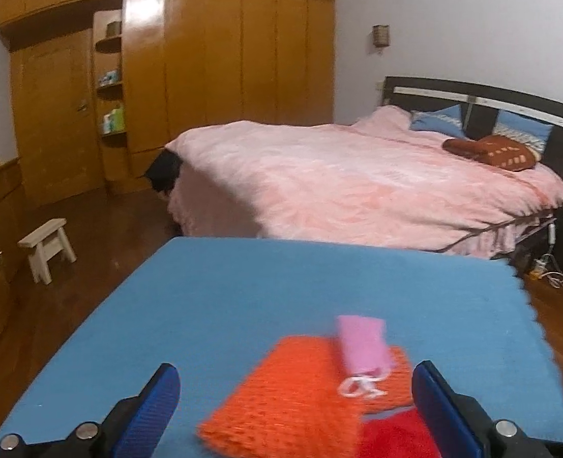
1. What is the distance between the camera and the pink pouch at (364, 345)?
It's roughly 22.2 cm from the lens.
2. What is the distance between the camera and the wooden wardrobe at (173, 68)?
It's roughly 253.1 cm from the lens.
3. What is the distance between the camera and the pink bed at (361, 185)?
It's roughly 72.0 cm from the lens.
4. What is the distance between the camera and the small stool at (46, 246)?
It's roughly 136.1 cm from the lens.
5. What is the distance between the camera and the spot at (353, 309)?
It's roughly 34.9 cm from the lens.
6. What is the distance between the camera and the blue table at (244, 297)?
It's roughly 37.6 cm from the lens.
